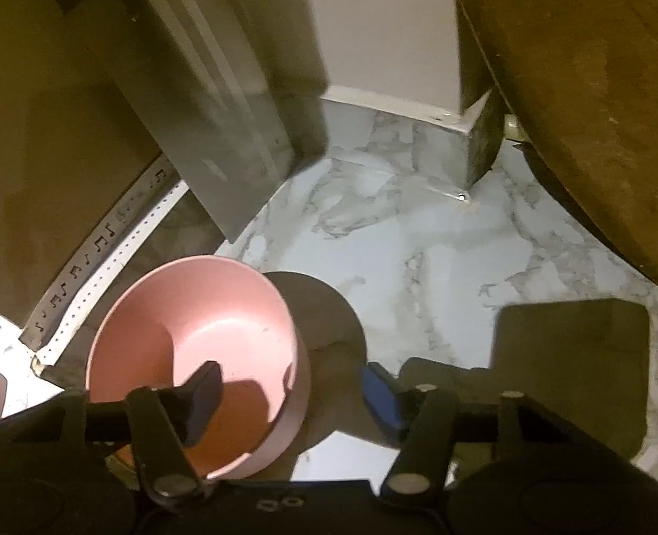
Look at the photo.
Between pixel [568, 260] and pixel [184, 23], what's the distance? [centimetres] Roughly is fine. 27 cm
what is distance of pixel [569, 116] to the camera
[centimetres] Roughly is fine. 15 cm
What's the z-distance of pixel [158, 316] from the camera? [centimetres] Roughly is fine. 22 cm
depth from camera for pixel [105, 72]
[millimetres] 169 mm
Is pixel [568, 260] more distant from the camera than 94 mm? yes
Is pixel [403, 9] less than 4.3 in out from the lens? no
